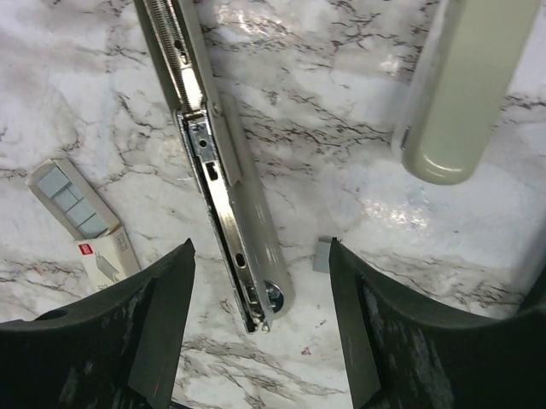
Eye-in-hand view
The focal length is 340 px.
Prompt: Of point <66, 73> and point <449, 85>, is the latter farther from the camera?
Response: No.

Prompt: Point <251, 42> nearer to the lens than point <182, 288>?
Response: No.

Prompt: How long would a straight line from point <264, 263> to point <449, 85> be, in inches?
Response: I'd say 5.8 in.

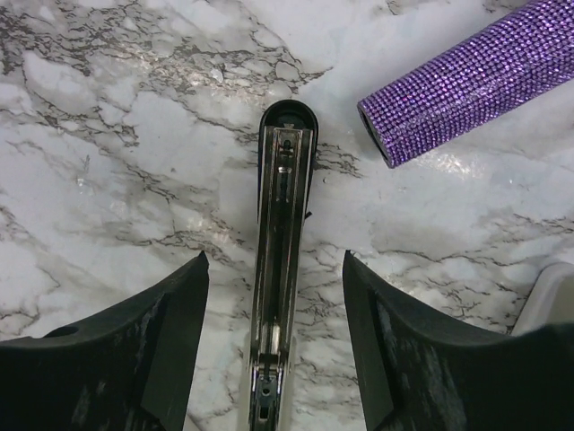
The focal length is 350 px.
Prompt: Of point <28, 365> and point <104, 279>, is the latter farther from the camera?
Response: Yes.

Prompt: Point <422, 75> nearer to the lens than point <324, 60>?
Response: Yes.

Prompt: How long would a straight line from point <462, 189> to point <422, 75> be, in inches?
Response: I'd say 2.8 in.

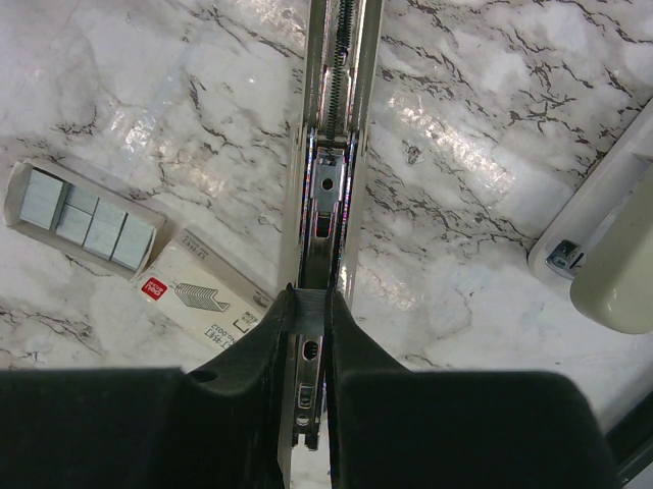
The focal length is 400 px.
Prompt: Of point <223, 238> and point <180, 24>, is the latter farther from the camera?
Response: No.

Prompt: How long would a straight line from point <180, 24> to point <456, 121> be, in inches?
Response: I'd say 4.5 in.

